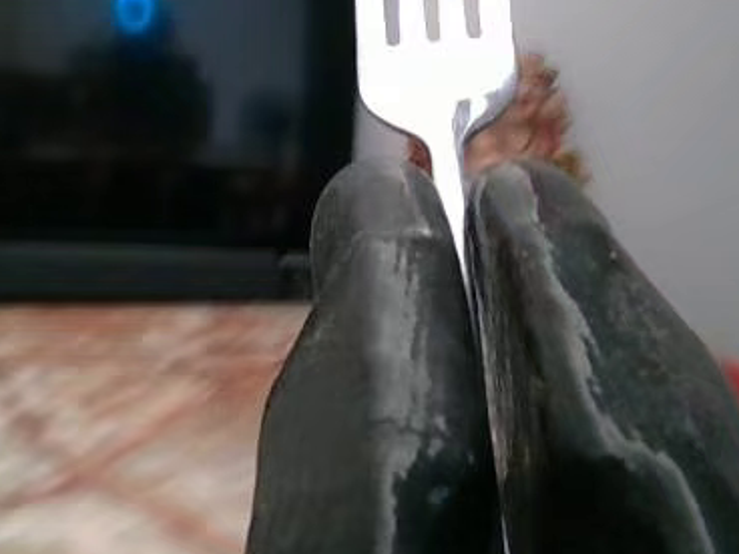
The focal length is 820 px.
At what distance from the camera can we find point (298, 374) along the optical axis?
0.066m

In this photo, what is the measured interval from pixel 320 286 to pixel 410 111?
4.4cm

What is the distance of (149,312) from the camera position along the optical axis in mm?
804

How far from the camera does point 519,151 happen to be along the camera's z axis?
1.473 m

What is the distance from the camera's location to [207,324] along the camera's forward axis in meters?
0.773

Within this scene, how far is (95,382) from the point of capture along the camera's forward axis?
609mm

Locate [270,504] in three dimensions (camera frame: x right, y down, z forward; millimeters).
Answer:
(-7, 17, 62)

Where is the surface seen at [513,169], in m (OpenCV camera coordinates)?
(0.016, -0.012, 0.090)

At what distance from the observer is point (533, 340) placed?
2.61 inches

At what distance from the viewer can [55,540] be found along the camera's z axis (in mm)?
421

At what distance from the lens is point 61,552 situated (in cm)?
41.2

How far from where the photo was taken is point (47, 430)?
1.738 feet

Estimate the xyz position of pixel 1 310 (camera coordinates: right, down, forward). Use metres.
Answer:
(-0.361, 0.033, 0.791)

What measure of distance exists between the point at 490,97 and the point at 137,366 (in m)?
0.580
